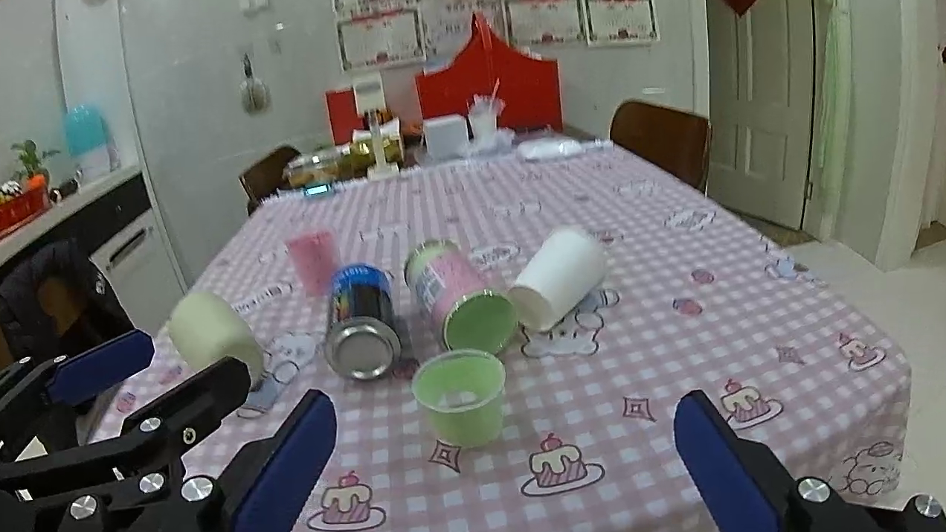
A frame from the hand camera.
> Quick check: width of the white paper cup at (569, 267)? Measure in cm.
I'd say 5.9cm.
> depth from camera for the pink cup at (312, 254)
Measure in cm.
The pink cup at (312, 254) sits about 50.7cm away.
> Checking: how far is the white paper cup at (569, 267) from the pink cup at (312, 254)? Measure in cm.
Around 29.8cm.
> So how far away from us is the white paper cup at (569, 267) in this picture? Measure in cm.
Somewhere near 41.9cm.
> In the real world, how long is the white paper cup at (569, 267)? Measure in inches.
Looks like 4.2in.
